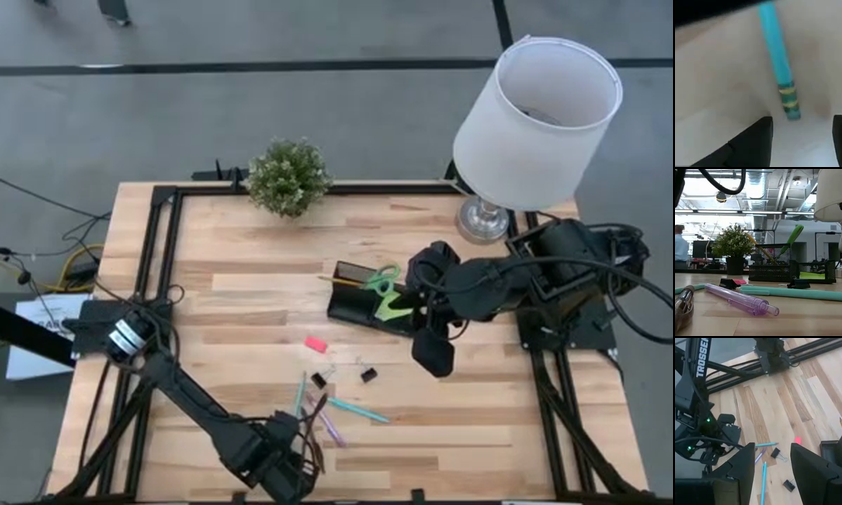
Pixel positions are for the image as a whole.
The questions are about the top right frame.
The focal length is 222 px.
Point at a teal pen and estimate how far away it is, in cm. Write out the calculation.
Pixel: (778, 58)
Opposite edges: (765, 1), (795, 120)
Apparent size = sqrt((795 - 765)**2 + (120 - 1)**2) = 123 px
True size ~ 5.5 cm
Distance = focal length * true size / apparent size = 222 * 5.5 / 123 = 9.9 cm
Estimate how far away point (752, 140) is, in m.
0.08
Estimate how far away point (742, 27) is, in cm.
9.3
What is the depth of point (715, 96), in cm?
10.0
